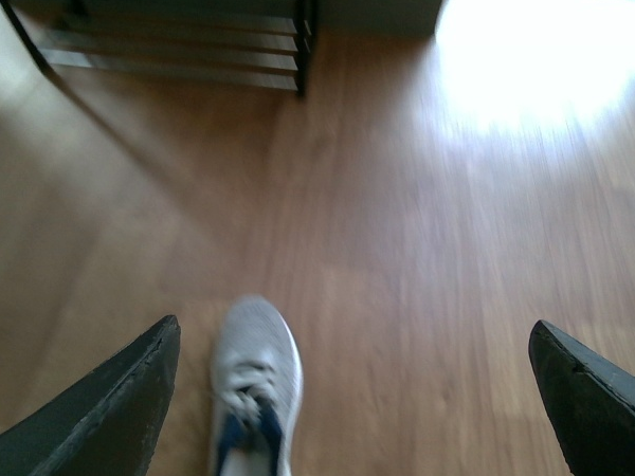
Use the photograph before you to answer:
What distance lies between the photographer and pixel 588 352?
0.273 ft

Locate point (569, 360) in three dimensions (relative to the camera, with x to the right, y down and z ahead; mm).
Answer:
(50, 24, 82)

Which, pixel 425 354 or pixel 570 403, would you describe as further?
pixel 425 354

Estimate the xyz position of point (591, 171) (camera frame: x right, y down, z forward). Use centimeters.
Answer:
(47.1, -11.4, 71.5)

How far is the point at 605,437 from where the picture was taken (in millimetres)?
74

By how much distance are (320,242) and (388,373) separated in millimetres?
204

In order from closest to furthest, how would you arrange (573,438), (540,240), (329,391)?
(573,438) → (329,391) → (540,240)

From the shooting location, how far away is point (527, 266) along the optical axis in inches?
24.07

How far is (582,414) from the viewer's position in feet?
0.262

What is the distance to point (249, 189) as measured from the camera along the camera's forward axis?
654 mm

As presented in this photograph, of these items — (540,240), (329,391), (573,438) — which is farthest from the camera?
(540,240)

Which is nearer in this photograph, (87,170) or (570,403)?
(570,403)

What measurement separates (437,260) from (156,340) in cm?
56.1

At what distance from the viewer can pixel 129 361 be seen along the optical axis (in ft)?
0.262

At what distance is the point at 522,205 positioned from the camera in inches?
26.31

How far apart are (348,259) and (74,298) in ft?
1.220

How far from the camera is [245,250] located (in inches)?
23.69

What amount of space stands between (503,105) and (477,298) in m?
0.413

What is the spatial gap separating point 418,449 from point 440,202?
0.357 m

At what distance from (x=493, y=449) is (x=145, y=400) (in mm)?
513

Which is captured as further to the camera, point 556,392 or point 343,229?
point 343,229

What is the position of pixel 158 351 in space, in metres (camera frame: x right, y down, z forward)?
(-0.032, 0.023, 0.086)

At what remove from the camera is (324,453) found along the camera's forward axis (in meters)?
0.472
